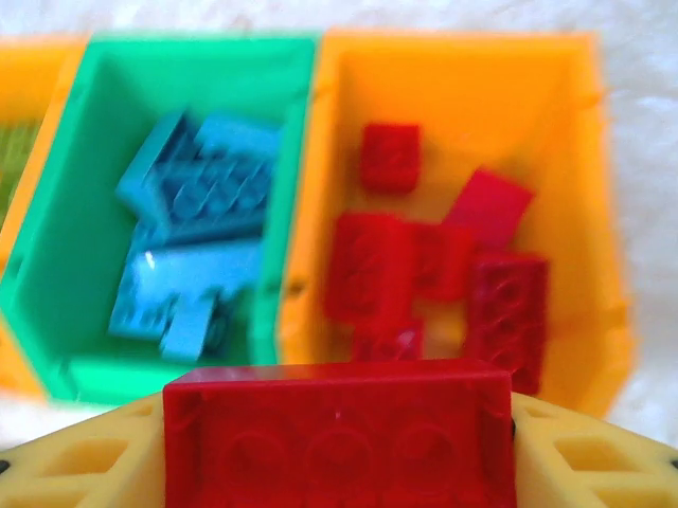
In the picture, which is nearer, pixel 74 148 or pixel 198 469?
pixel 198 469

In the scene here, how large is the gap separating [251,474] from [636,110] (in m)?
0.291

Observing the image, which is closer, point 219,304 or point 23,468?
point 23,468

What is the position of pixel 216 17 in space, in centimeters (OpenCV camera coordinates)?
(-9.3, -18.3, 31.2)

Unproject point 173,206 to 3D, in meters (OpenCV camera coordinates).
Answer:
(-0.080, -0.025, 0.200)

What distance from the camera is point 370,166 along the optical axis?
0.755 ft

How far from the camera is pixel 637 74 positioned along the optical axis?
0.835 feet

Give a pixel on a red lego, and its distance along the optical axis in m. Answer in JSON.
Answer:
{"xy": [339, 434], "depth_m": 0.067}

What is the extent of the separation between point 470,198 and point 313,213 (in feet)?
0.288

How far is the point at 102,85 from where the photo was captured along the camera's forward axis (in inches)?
8.18

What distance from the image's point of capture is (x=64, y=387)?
19.5cm

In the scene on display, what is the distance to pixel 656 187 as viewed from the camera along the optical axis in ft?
0.760

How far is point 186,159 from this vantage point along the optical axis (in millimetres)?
240

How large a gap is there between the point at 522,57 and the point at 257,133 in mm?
138

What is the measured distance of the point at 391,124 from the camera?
23.3cm

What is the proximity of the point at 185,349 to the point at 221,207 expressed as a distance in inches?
2.80

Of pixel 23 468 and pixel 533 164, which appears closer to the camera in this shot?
pixel 23 468

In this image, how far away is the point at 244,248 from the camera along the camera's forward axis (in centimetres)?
19.0
